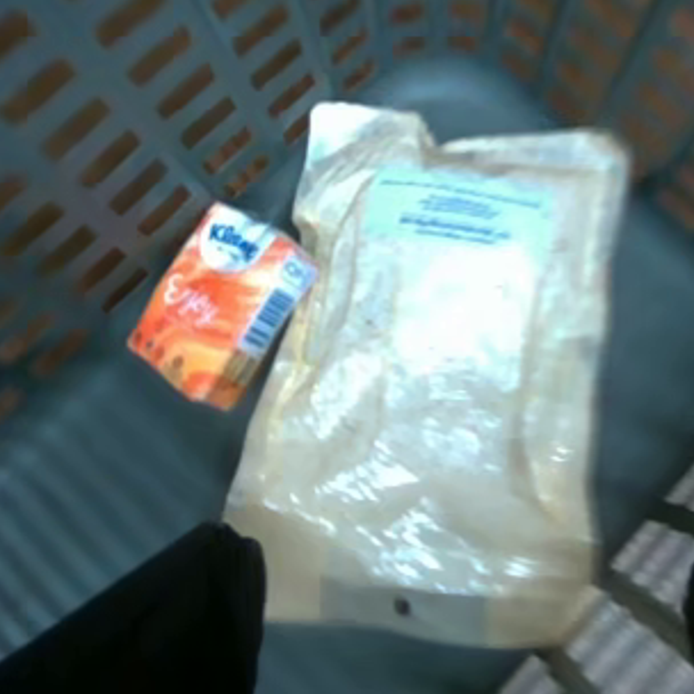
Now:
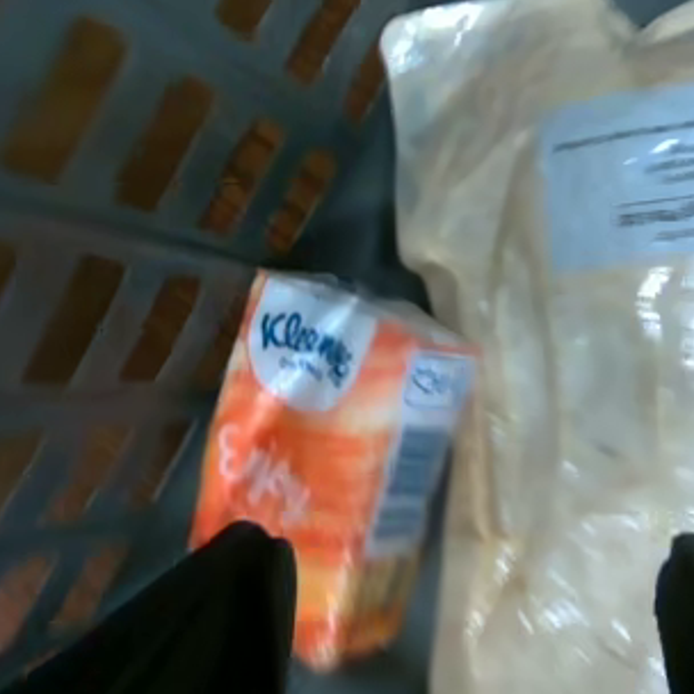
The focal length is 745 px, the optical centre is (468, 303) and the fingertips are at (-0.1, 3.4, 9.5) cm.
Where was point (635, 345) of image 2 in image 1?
[394, 277]
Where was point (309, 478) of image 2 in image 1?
[219, 303]
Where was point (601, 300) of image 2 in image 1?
[383, 253]
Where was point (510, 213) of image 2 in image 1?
[353, 206]
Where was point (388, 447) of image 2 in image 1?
[265, 295]
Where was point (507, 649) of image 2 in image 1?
[294, 419]
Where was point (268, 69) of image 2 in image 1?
[259, 108]
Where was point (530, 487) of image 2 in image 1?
[327, 338]
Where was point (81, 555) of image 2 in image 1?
[64, 327]
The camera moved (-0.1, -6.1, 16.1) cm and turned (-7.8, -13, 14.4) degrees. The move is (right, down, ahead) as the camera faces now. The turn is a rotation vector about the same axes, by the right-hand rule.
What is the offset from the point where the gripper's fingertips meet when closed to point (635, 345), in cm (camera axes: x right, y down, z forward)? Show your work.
Same point in image 1: (394, 277)
Lens distortion: small
With the camera's turn undone = (394, 277) rotated by (7.8, 13, -14.4) degrees = (545, 173)
Disparity in y = 173 - 345 = -172 px
Pixels from centre = 173 - 303 = -130 px
Depth = (focal length * move down - pixels from centre * move ahead) / disparity = (745 * (-6.1) - (-130) * 16.1) / (-172) = (-4544.5 - (-2093)) / (-172) = -2451.5 / (-172) = 14.3 cm
Right of the camera = (x - centre x) * depth / focal length = (635 - 468) * 14.3 / 745 = 3.2 cm
Down from the camera = (y - centre y) * depth / focal length = (345 - 303) * 14.3 / 745 = 0.8 cm
Offset = (right, down, depth) - fingertips = (3.2, 0.8, 14.3) - (-0.1, 3.4, 9.5) = (3.3, -2.6, 4.8) cm
Is that point where the fingertips would close? no
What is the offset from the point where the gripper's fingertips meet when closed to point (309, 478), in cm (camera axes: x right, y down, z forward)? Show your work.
Same point in image 1: (219, 303)
Lens distortion: small
With the camera's turn undone = (219, 303) rotated by (7.8, 13, -14.4) degrees = (389, 243)
Disparity in y = 243 - 478 = -235 px
Pixels from centre = 243 - 303 = -60 px
Depth = (focal length * move down - pixels from centre * move ahead) / disparity = (745 * (-6.1) - (-60) * 16.1) / (-235) = (-4544.5 - (-966)) / (-235) = -3578.5 / (-235) = 15.2 cm
Right of the camera = (x - centre x) * depth / focal length = (309 - 468) * 15.2 / 745 = -3.2 cm
Down from the camera = (y - centre y) * depth / focal length = (478 - 303) * 15.2 / 745 = 3.6 cm
Offset = (right, down, depth) - fingertips = (-3.2, 3.6, 15.2) - (-0.1, 3.4, 9.5) = (-3.1, 0.2, 5.7) cm
Is that point where the fingertips would close? no
